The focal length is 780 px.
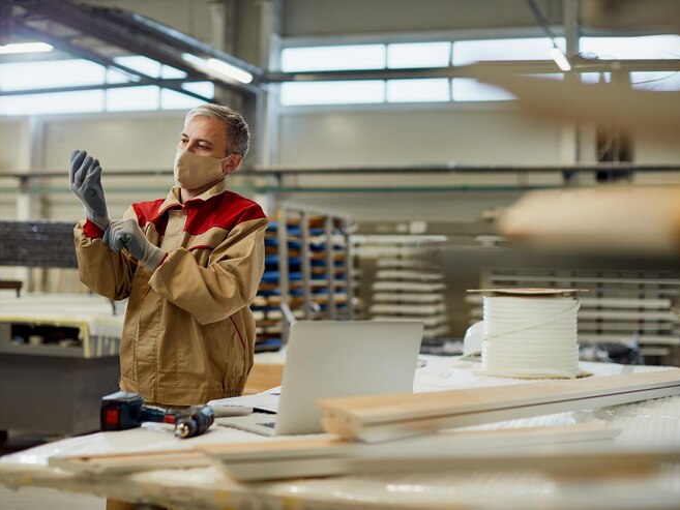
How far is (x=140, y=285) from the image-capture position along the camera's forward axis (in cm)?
233

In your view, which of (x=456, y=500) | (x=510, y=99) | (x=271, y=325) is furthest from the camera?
(x=271, y=325)

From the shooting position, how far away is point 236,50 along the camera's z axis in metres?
12.7

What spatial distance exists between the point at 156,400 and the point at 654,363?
30.9 ft

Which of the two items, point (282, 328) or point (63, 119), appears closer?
point (282, 328)

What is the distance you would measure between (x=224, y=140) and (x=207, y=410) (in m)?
0.96

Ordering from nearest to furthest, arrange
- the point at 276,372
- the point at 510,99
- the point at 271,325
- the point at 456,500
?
the point at 510,99 → the point at 456,500 → the point at 276,372 → the point at 271,325

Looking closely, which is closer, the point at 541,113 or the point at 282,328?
the point at 541,113

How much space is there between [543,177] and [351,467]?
1081cm

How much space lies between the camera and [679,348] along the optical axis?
10577 millimetres

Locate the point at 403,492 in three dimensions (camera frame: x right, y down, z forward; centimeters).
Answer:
(10, 39, 128)

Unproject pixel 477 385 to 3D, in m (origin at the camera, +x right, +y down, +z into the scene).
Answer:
(0.45, 0.42, 2.55)

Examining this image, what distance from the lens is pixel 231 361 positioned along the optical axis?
2.33 metres

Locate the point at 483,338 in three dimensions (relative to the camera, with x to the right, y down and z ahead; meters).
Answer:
(0.52, 0.30, 2.81)

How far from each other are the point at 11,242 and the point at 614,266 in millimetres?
5737

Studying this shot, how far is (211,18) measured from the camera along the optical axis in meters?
12.7

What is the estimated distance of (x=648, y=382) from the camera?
91.3 inches

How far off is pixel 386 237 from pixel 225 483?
31.5 feet

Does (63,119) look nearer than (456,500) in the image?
No

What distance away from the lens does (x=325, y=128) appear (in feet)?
41.5

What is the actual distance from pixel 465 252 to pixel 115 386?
18.0ft

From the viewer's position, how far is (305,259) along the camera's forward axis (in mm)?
7989

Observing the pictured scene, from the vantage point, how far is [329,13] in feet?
41.4
